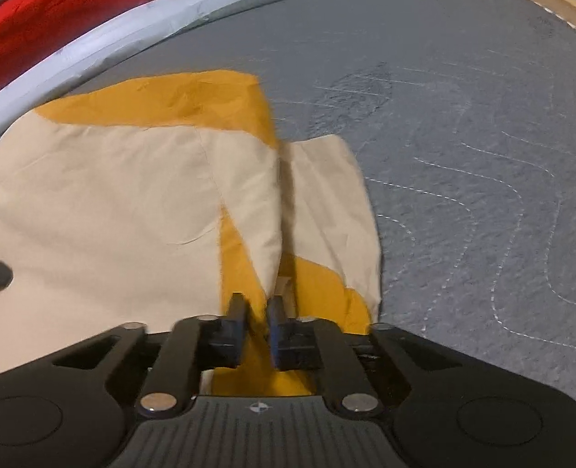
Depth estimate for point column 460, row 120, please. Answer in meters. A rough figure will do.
approximately 0.29 m
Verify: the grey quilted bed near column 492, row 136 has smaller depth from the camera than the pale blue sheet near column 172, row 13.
yes
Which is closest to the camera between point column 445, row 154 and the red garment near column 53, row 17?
point column 445, row 154
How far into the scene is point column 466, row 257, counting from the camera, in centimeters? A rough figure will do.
approximately 21 cm
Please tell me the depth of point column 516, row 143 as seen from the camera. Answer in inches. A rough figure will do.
approximately 10 in
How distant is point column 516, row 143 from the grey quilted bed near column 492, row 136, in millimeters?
approximately 26 mm
